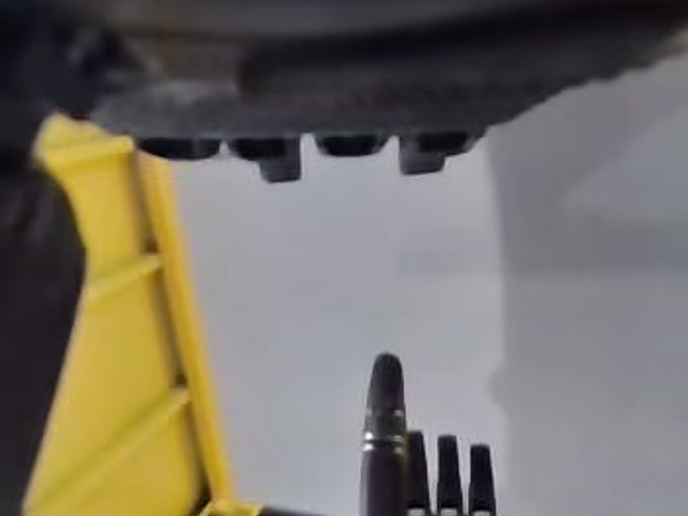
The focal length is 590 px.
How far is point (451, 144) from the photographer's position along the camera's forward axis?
0.363 feet

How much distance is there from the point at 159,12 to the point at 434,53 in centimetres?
3.0

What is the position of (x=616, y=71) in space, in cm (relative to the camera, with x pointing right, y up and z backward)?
(3.1, 2.2, -7.5)

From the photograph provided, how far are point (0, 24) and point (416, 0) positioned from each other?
0.141 feet

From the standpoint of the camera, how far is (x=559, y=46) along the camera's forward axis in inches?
2.69

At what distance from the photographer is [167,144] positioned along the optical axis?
0.113 m

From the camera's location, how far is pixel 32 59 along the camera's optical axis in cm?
6.2

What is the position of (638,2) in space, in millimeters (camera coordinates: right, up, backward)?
(28, 25, -63)

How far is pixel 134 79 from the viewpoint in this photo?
2.70 inches

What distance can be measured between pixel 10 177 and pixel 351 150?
62mm

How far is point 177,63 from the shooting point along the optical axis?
2.60 inches

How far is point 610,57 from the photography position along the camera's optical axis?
7.2 centimetres

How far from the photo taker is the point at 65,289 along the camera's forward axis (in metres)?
0.087

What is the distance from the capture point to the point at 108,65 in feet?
0.215

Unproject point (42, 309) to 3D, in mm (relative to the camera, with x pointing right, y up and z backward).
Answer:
(-44, -8, -82)

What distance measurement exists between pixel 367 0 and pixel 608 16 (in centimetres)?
2.4

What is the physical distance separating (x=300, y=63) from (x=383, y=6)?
0.44 inches
